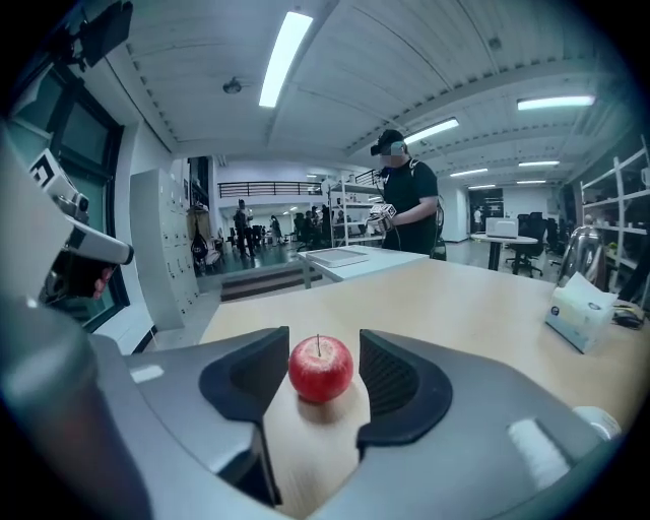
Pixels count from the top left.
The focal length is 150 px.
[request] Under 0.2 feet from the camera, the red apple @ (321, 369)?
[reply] nope
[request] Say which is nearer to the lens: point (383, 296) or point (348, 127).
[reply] point (383, 296)
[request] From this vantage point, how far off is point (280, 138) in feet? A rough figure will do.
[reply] 8 feet
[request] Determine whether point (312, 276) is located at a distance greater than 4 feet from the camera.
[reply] yep
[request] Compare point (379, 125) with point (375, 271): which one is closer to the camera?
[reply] point (375, 271)
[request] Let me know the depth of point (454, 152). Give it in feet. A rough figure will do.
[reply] 9 feet
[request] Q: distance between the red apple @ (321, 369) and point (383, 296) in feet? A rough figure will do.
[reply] 1 foot
